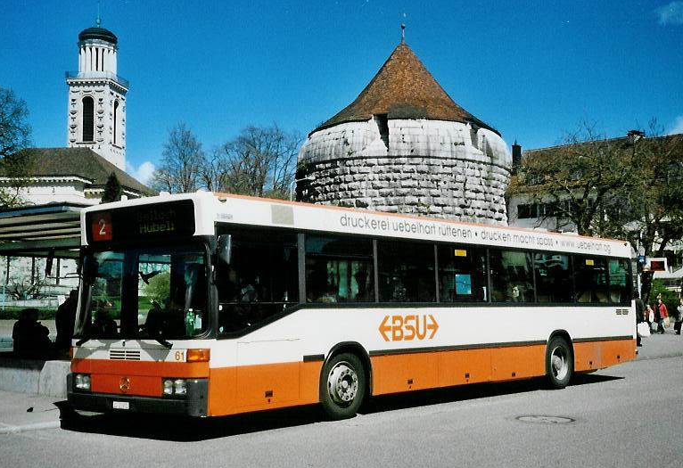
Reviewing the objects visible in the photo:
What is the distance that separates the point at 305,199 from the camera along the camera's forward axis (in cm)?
3681

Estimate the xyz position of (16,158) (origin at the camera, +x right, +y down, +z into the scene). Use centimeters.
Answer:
(-1740, -406, 4547)

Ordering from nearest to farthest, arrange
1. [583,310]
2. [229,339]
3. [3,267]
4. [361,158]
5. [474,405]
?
1. [229,339]
2. [474,405]
3. [583,310]
4. [361,158]
5. [3,267]

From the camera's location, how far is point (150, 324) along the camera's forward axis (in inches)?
373

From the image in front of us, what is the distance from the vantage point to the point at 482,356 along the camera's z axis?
1361cm

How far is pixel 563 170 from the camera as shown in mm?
32339

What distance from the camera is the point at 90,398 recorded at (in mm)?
9828

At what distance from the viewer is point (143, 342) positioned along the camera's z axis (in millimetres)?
9465

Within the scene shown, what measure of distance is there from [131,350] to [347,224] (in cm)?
340

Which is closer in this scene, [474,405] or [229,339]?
[229,339]

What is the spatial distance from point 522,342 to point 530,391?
3.70ft

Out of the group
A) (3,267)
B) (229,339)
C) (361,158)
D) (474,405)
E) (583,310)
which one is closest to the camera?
(229,339)

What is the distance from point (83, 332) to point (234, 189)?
46.7 m

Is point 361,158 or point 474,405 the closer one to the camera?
point 474,405

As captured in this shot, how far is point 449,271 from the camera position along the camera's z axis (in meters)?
13.1

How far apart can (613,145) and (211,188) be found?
101 ft

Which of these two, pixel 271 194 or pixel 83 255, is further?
pixel 271 194

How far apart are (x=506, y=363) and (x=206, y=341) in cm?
659

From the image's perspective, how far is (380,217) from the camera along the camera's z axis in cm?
1194

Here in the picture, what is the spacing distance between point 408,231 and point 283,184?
1795 inches

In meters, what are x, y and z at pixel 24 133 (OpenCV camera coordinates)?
(-16.94, -5.39, 45.40)

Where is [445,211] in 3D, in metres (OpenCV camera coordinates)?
(4.30, -0.92, 34.91)

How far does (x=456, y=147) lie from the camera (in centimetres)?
3468
